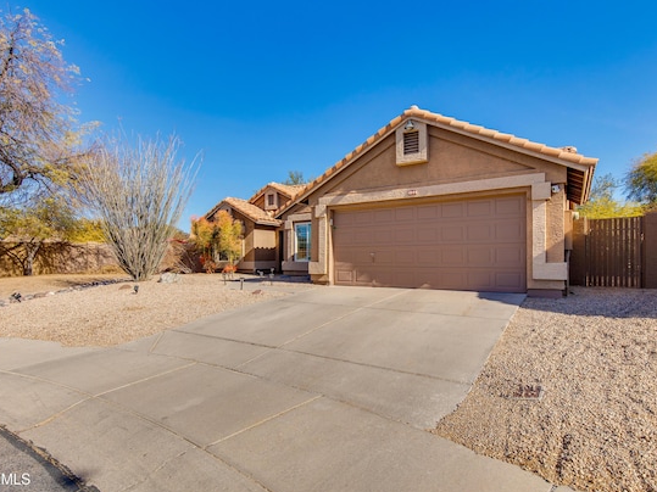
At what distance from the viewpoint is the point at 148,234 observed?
501 inches

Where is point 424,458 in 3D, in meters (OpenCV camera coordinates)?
(0.74, 1.63, 2.88)

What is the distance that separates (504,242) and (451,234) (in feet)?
4.05

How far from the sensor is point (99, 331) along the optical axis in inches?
281

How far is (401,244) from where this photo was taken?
33.6 ft

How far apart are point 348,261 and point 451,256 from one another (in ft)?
10.1

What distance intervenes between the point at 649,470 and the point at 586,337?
3.00 metres

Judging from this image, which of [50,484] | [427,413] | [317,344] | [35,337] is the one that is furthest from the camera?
[35,337]

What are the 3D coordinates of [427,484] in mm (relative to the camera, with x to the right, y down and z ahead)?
(682, 1639, 2580)

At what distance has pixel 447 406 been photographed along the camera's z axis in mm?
3673

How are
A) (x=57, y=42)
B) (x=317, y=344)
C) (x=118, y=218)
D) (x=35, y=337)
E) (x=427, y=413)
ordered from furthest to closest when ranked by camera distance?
1. (x=57, y=42)
2. (x=118, y=218)
3. (x=35, y=337)
4. (x=317, y=344)
5. (x=427, y=413)

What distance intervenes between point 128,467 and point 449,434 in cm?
264

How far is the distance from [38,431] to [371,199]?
28.2 ft

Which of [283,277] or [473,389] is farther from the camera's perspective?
[283,277]

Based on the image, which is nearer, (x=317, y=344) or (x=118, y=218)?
(x=317, y=344)

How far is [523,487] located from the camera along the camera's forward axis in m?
2.47

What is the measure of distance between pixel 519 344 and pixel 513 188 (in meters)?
4.73

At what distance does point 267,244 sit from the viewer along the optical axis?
2133 cm

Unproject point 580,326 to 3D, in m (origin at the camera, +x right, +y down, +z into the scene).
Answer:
(3.83, 1.23, 5.63)

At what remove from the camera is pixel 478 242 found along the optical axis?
29.9 feet

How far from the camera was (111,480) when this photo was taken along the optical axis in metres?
2.86

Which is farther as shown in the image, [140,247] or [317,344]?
[140,247]

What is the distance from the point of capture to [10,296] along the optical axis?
11.6m
